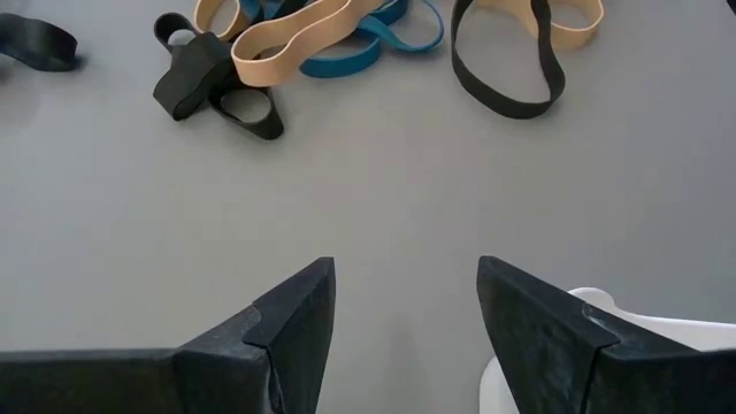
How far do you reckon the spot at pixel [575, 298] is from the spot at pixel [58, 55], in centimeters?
The distance is about 32.0 centimeters.
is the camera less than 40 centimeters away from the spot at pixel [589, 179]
Yep.
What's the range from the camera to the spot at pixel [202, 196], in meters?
Approximately 0.208 meters.
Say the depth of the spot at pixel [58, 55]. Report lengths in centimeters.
It's roughly 24.1 centimeters from the lens.
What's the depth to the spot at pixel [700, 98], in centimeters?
Estimated at 22.6 centimeters.
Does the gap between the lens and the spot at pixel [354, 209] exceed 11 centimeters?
Yep.
